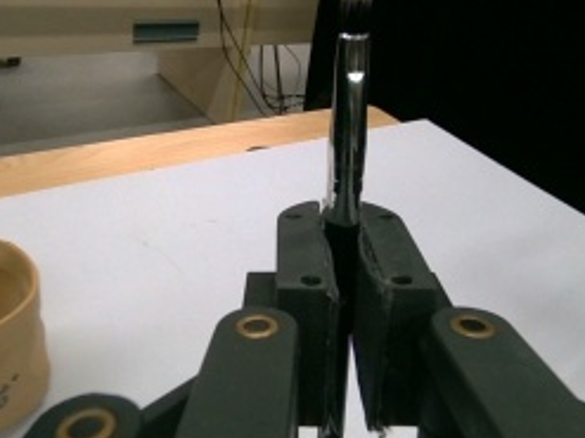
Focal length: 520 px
<question>Is the point at (1,86) nearer the camera than the point at (204,292) is? Write 1 for yes and 0 for no.</question>
<answer>0</answer>
<question>How much farther from the camera is the point at (112,339) than the point at (34,278) in m?</question>
<answer>0.075 metres</answer>
<question>Report the point-to-point distance between the point at (112,339) and the point at (553,301). Give it in m.</question>
<answer>0.349 metres</answer>
<question>Depth to the point at (249,183), please. Give it in m.</question>
<answer>0.492 metres</answer>
